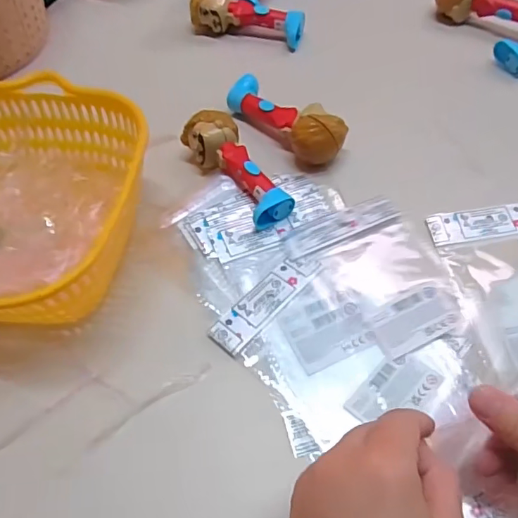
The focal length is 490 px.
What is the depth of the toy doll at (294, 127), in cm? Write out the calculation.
Edge pixels: (232, 86), (339, 153)
Physical size: about 11.4 cm
Size in pixels = sqrt((339 - 232)^2 + (153 - 86)^2) = 126 px
Depth = focal length * physical size / size in pixels = 490 * 11.4 / 126 = 44.3 cm
